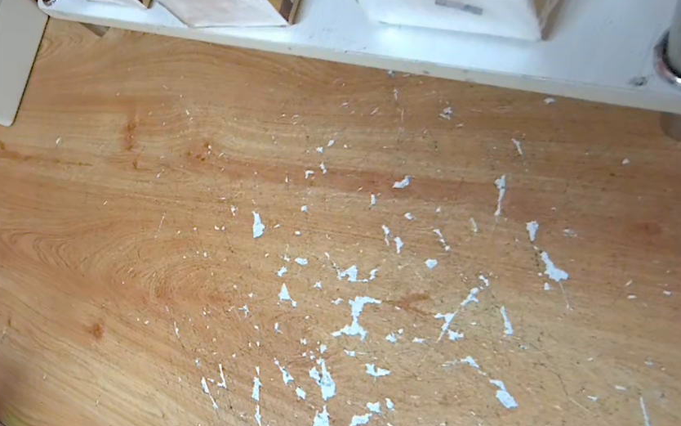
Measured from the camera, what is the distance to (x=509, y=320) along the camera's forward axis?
1.070 ft

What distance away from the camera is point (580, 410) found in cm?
30.5

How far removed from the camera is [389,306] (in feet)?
1.150

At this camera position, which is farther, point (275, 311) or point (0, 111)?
point (0, 111)

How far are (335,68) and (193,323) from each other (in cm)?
19.9

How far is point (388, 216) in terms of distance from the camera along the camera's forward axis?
36.6 centimetres

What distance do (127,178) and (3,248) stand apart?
0.189 metres

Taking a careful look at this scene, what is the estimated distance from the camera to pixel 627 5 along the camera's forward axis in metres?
0.281

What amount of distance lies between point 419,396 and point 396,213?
10.2 centimetres

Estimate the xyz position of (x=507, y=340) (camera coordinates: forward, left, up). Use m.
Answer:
(0.324, -0.081, -0.063)

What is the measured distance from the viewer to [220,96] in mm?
444

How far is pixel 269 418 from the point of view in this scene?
14.13 inches

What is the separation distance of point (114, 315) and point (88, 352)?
1.63 inches

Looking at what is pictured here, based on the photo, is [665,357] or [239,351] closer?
[665,357]

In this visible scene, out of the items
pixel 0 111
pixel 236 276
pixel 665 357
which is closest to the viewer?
pixel 665 357

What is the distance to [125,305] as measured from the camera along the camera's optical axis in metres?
0.431

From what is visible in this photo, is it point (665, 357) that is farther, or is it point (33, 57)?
point (33, 57)

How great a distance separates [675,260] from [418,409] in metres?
0.134

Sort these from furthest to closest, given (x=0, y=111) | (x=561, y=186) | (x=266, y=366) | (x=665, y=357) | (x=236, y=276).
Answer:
(x=0, y=111) → (x=236, y=276) → (x=266, y=366) → (x=561, y=186) → (x=665, y=357)

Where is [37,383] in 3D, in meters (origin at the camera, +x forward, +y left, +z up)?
(0.448, 0.279, -0.149)

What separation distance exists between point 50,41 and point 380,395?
504 mm

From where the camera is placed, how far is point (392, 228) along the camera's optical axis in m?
0.363

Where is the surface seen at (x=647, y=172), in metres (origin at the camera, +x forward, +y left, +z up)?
(0.324, -0.138, 0.016)
